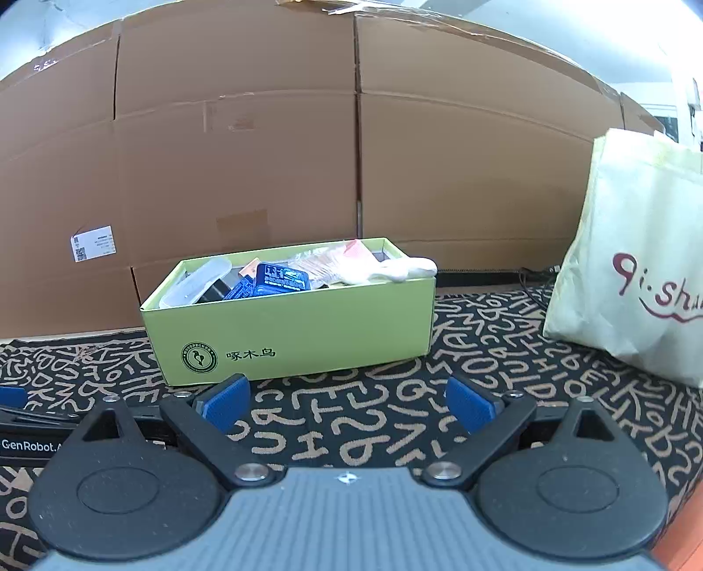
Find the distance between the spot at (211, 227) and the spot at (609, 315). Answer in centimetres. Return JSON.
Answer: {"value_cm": 51.9}
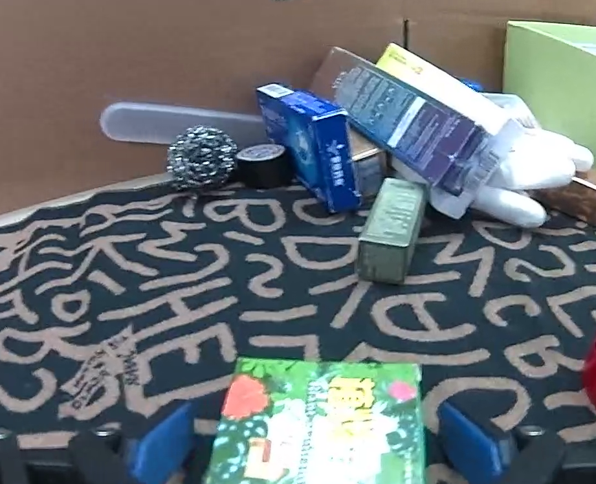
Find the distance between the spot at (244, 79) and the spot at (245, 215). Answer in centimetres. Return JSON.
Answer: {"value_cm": 11.5}
